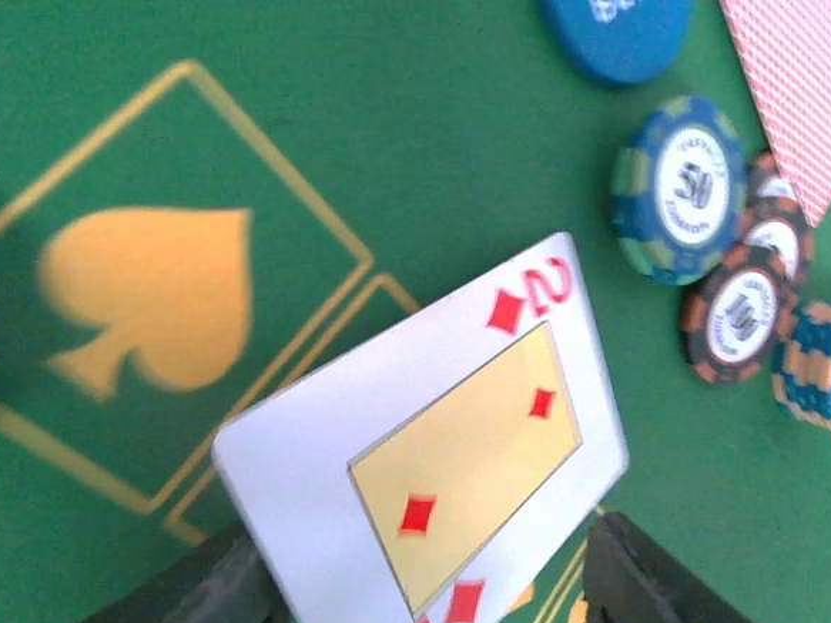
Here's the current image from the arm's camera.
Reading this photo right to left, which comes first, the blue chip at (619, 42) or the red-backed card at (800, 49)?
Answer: the red-backed card
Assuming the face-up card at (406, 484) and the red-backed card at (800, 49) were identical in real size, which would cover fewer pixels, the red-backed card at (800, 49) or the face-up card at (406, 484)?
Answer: the red-backed card
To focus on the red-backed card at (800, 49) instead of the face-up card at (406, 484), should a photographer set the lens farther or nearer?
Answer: farther
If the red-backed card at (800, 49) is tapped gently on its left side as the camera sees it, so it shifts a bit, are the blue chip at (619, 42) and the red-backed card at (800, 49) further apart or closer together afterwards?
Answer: further apart
